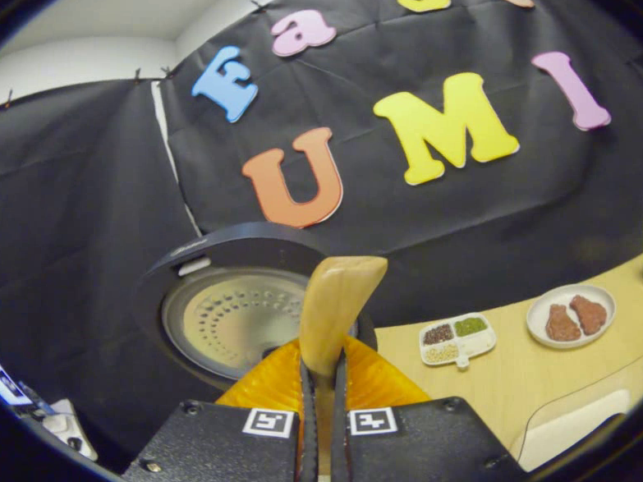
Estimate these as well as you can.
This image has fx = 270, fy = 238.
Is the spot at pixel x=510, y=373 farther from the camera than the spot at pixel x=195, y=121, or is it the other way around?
spot at pixel x=195, y=121

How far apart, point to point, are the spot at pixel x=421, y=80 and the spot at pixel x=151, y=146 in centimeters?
107.3

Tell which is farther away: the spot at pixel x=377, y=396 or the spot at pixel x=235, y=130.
spot at pixel x=235, y=130

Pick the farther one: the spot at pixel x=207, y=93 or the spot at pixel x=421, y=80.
spot at pixel x=207, y=93

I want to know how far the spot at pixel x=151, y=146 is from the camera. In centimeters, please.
89.7

